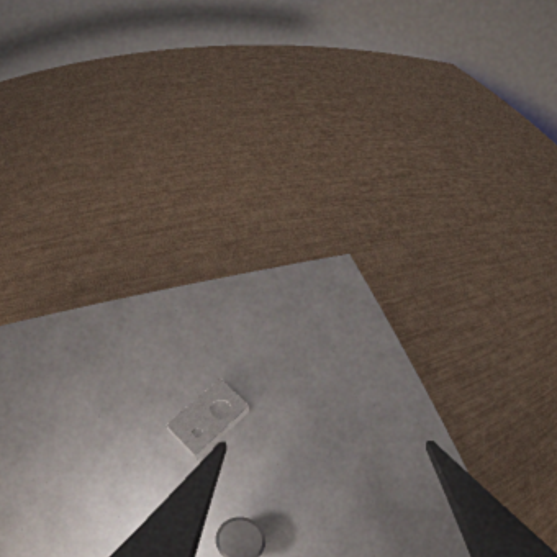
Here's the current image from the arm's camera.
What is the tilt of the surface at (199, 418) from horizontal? 1°
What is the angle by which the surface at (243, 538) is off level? 0°
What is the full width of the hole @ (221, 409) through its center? 30 mm
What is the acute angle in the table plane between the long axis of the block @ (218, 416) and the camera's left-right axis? 47°
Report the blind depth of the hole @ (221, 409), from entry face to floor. 6 mm
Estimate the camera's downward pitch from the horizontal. 50°
